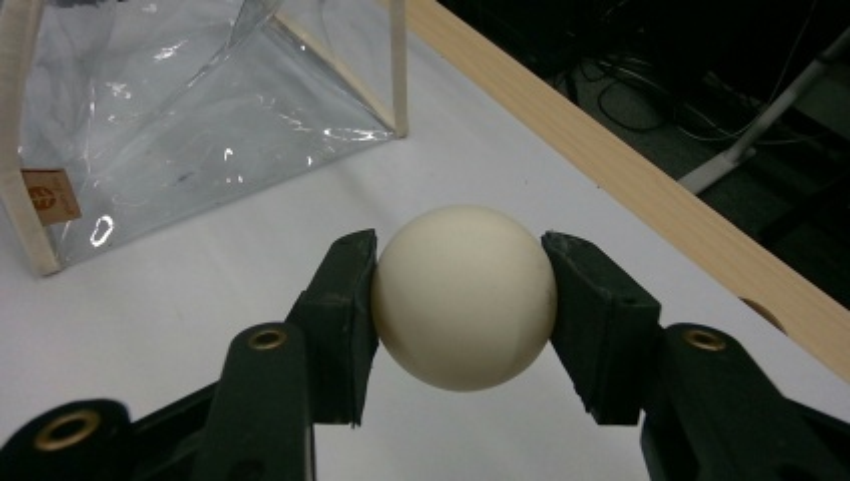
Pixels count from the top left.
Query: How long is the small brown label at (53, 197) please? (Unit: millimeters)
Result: About 30 mm.
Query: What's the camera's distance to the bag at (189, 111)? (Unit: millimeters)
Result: About 330 mm.
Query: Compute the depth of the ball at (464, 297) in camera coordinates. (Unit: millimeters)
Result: About 69 mm.
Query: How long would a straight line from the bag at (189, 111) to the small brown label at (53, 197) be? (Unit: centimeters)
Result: About 13 cm.
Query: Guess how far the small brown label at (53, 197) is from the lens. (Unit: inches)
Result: About 9 in.
